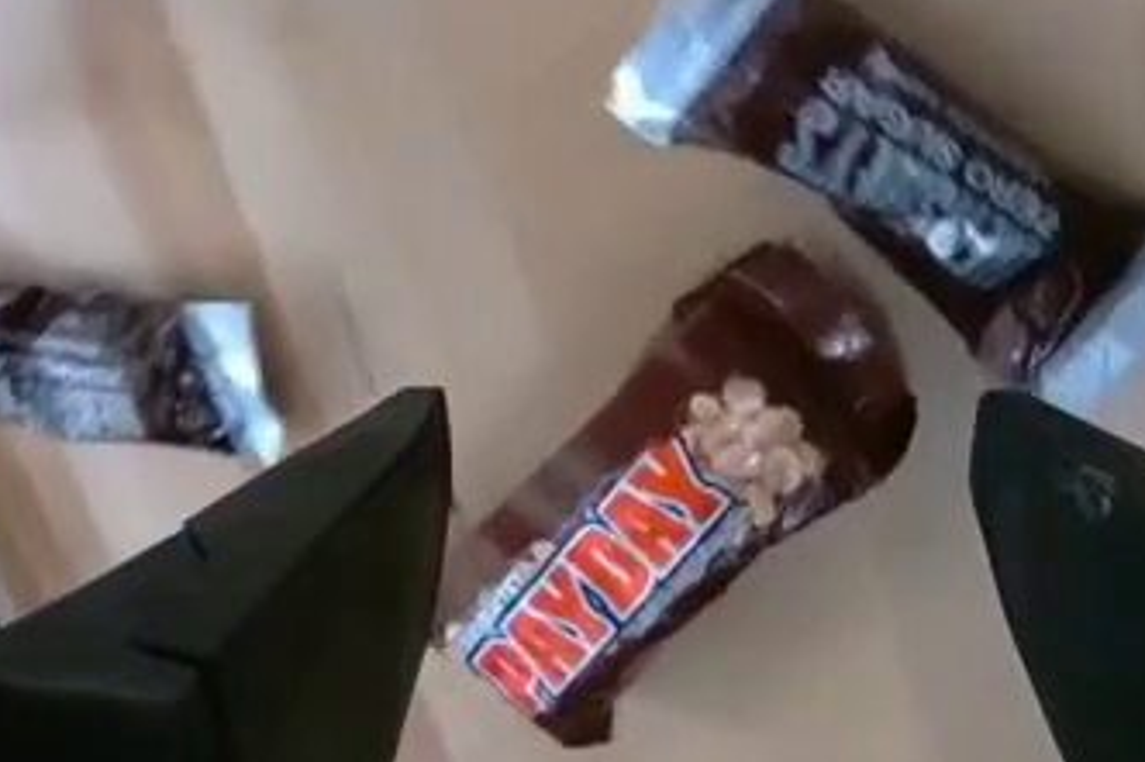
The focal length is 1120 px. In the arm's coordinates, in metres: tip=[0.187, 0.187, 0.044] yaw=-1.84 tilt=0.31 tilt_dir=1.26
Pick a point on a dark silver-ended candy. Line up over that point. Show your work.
Dark silver-ended candy: pixel (915, 160)
Spot straight below the gripper: (805, 287)
Error right in the image ≈ 0.013 m
Error up in the image ≈ 0.019 m
Image right, in the arm's axes = (cos(yaw), sin(yaw)) = (cos(-1.84), sin(-1.84)) = (-0.266, -0.964)
Image up, in the arm's axes = (-sin(yaw), cos(yaw)) = (0.964, -0.266)
Move = error right × image right + error up × image up = 0.013 × (-0.266, -0.964) + 0.019 × (0.964, -0.266) = (0.015, -0.018) m
Target = tip + move = (0.187, 0.187) + (0.015, -0.018) = (0.202, 0.169) m
Distance to move = √(0.015² + (-0.018)²) = 0.023 m
Lined up before the move (within 0.02 m)? 0.023 ≥ 0.02, so no
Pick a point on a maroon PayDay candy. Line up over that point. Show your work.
Maroon PayDay candy: pixel (670, 498)
Spot straight below the gripper: (805, 287)
Error right in the image ≈ -0.015 m
Error up in the image ≈ -0.028 m
Image right, in the arm's axes = (cos(yaw), sin(yaw)) = (cos(-1.84), sin(-1.84)) = (-0.266, -0.964)
Image up, in the arm's axes = (-sin(yaw), cos(yaw)) = (0.964, -0.266)
Move = error right × image right + error up × image up = -0.015 × (-0.266, -0.964) + (-0.028) × (0.964, -0.266) = (-0.023, 0.022) m
Target = tip + move = (0.187, 0.187) + (-0.023, 0.022) = (0.164, 0.209) m
Distance to move = √((-0.023)² + 0.022²) = 0.032 m
Lined up before the move (within 0.02 m)? 0.032 ≥ 0.02, so no
